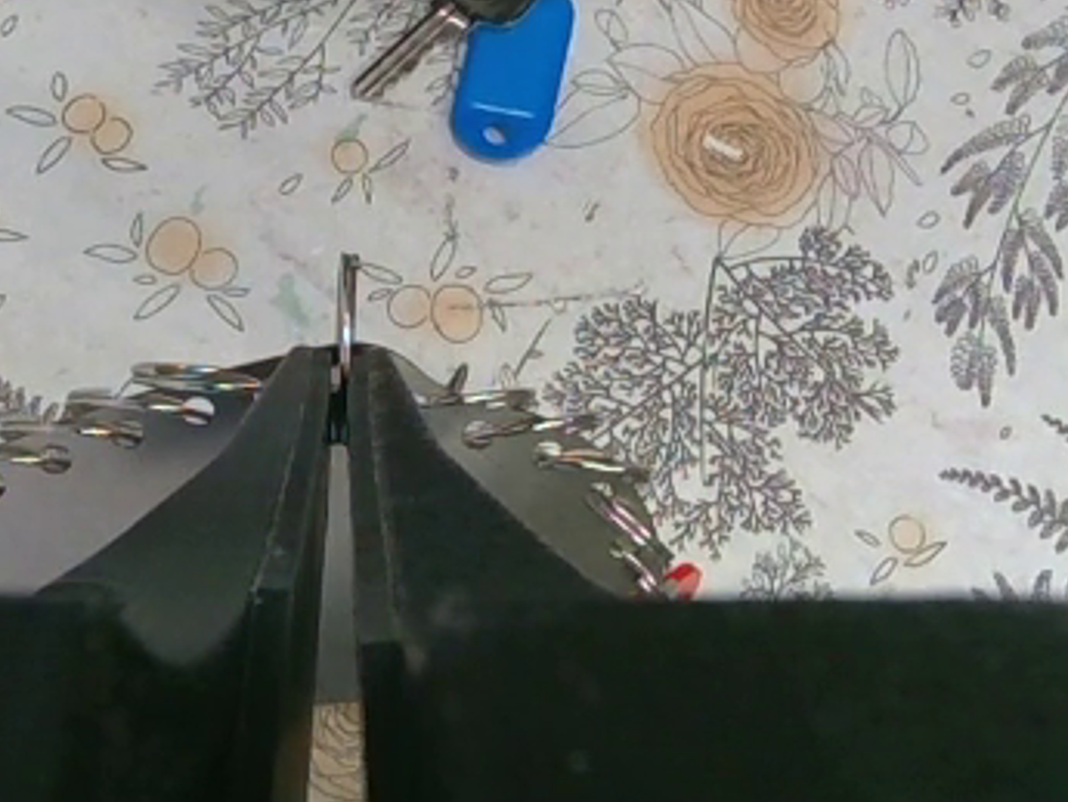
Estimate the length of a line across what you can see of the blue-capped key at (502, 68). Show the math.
True size ≈ 2.2 cm
Opposite edges: (465, 60), (562, 81)
Size in the image = √((562 - 465)² + (81 - 60)²) = 99 px
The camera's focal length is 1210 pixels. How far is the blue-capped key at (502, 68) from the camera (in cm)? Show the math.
Distance = focal length · true size / size in the image = 1210 · 2.2 / 99 = 26.9 cm
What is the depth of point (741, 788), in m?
0.031
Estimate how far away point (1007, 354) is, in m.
0.259
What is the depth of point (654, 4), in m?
0.285
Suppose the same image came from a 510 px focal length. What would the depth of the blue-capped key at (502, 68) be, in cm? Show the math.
Distance = focal length · true size / size in the image = 510 · 2.2 / 99 = 11.3 cm
